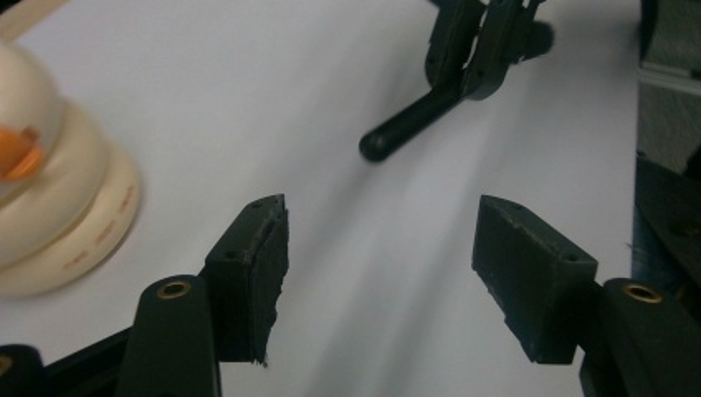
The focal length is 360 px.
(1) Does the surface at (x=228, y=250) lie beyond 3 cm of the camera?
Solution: yes
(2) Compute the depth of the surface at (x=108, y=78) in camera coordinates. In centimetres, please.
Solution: Roughly 29.1 cm.
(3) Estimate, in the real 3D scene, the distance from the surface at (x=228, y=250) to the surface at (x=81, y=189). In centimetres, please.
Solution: Close to 14.5 cm.
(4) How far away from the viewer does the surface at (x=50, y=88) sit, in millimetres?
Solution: Estimated at 158 mm.
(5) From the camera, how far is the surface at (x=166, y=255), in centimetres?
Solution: Roughly 20.9 cm from the viewpoint.
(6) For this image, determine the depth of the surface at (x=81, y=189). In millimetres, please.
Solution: About 171 mm from the camera.
